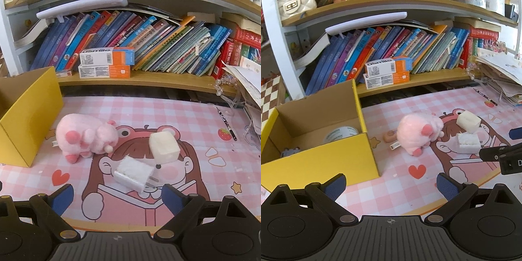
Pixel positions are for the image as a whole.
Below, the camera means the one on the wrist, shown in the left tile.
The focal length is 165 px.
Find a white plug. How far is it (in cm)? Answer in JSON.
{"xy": [135, 174], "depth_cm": 24.3}
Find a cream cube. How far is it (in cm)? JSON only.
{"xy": [164, 147], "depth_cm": 27.3}
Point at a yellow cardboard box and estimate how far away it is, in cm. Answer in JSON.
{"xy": [5, 123], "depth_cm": 21.3}
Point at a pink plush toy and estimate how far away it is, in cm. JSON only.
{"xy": [86, 137], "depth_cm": 25.5}
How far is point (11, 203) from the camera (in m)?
0.069
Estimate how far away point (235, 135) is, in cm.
32.0
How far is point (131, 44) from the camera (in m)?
0.399
